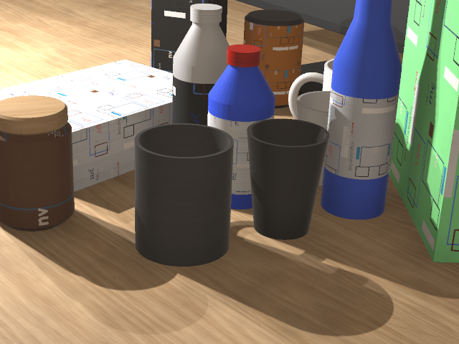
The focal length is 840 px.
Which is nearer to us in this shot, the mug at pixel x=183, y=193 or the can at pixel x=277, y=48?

the mug

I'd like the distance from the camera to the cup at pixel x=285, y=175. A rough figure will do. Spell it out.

twenty-seven inches

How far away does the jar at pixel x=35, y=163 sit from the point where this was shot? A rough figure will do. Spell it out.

twenty-seven inches

